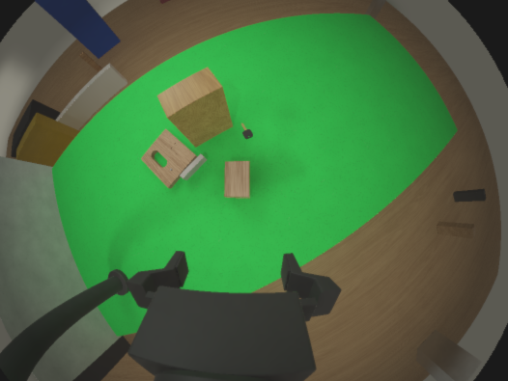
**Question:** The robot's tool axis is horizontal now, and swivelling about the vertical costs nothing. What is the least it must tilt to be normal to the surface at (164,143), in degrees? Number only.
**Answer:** 90

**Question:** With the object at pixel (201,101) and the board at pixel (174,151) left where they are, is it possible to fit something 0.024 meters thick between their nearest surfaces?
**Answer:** No

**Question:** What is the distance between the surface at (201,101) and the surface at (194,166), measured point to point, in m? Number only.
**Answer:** 0.173

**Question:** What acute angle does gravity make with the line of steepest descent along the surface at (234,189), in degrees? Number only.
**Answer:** 90

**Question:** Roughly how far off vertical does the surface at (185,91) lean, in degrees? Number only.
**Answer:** 90

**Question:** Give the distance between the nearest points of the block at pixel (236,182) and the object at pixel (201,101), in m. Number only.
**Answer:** 0.095

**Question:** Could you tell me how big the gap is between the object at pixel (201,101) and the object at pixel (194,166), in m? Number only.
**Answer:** 0.036

